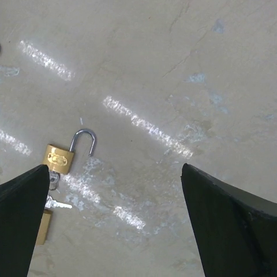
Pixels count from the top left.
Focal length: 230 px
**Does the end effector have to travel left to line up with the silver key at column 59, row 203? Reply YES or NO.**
YES

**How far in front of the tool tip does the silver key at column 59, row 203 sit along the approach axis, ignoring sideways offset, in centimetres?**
It's 5.2 cm.

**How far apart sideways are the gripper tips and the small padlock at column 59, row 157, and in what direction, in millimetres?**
Probably 73 mm left.

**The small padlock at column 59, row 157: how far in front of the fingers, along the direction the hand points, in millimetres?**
91 mm or so.

